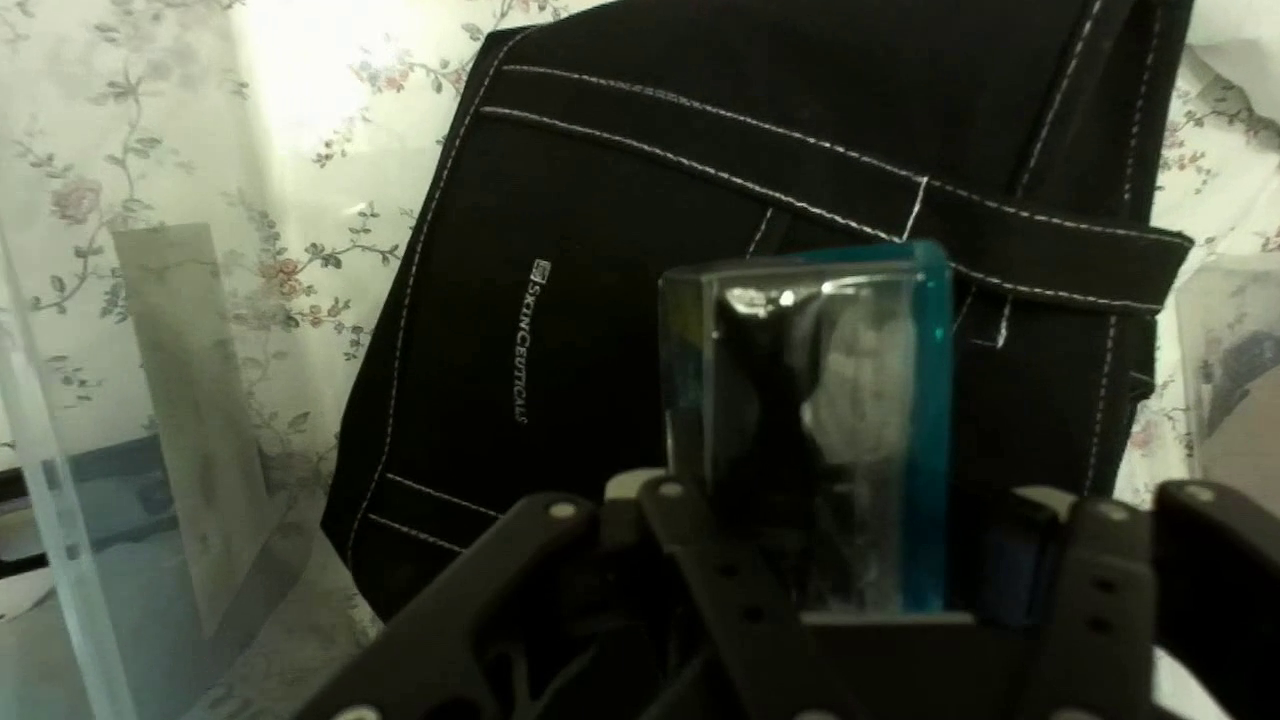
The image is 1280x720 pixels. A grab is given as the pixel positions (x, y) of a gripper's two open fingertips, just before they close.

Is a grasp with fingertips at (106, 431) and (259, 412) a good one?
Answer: Yes

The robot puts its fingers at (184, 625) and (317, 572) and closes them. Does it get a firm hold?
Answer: No

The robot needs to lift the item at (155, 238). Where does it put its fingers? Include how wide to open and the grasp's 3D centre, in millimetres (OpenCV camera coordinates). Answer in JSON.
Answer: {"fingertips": [[105, 420], [262, 431]], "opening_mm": 53, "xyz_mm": [-180, 24, 289]}

